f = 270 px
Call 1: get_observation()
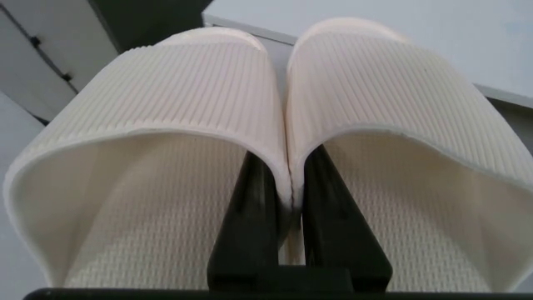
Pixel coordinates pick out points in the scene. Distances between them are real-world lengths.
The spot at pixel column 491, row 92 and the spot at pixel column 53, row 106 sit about 748 millimeters from each other.
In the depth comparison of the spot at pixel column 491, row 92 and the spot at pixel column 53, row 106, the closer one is the spot at pixel column 491, row 92.
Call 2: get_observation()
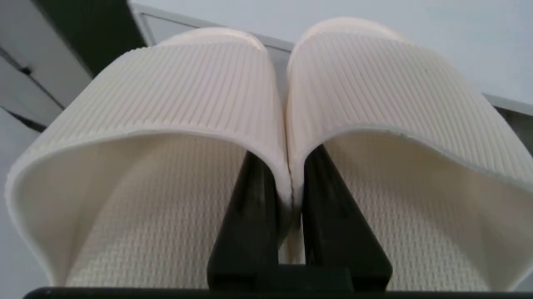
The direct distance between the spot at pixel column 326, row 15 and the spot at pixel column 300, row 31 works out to 49 millimeters.
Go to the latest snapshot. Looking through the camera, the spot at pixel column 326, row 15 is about 372 millimeters away.
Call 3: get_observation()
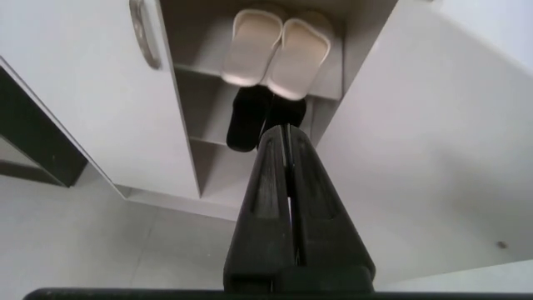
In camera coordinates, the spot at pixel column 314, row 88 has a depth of 476 millimeters.
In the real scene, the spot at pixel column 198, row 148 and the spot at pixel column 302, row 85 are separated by 548 millimeters, point to point.
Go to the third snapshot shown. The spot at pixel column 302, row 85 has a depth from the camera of 464 millimeters.
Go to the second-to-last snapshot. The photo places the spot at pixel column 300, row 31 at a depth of 359 millimeters.
